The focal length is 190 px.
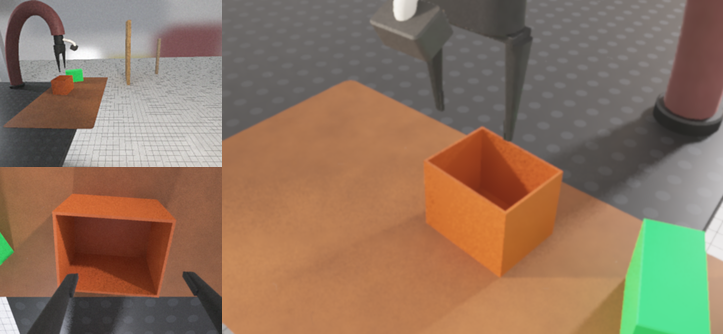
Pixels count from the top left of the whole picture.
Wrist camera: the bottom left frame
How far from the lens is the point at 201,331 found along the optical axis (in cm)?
33.7

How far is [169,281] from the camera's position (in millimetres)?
290

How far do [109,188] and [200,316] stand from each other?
0.256m

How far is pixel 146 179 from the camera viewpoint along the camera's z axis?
8.94 inches

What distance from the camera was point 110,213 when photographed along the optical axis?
0.542ft

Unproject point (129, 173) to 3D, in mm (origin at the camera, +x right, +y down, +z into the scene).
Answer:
(21, -90, 224)

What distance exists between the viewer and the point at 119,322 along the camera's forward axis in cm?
33.1

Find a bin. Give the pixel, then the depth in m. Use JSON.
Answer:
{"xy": [112, 243], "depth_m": 0.261}

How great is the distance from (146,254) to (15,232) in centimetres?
18.3

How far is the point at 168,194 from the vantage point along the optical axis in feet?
0.767

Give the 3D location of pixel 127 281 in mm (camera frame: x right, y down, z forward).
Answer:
(19, 35, 215)

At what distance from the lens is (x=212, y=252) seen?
0.877ft

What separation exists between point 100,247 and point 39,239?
86 mm

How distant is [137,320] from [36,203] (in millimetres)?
243

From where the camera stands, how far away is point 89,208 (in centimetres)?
17.6

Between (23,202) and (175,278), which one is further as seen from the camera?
(175,278)

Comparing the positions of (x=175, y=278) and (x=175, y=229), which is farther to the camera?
(x=175, y=278)
